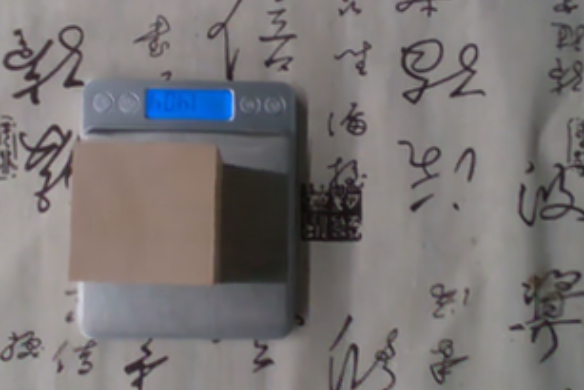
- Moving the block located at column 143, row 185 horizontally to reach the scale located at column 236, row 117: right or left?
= right
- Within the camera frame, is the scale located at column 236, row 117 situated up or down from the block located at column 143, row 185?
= up
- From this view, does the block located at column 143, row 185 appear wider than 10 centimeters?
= No
